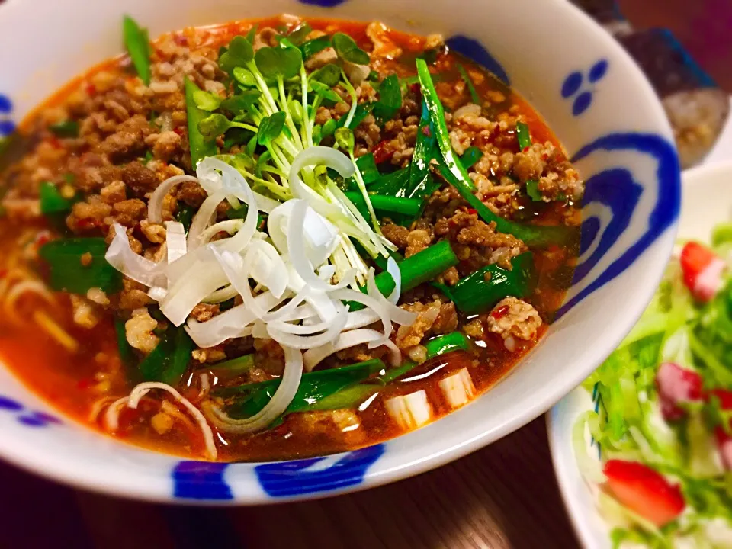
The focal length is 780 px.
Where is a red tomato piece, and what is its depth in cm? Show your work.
Location: (644, 491)
Edge pixels: (605, 465), (679, 514)
Span in the image = √((679 − 605)² + (514 − 465)²) = 89 px
True span ≈ 2.6 cm
Depth = focal length × true span / span in the image = 780 × 2.6 / 89 = 22.8 cm
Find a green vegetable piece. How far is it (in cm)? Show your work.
Location: (463, 178)
Edge pixels: (416, 60), (538, 245)
Span in the image = √((538 − 416)² + (245 − 60)²) = 222 px
True span ≈ 6.8 cm
Depth = focal length × true span / span in the image = 780 × 6.8 / 222 = 23.9 cm
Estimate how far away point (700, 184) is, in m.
0.278
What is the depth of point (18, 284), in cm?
24.5
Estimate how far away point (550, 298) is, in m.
0.231
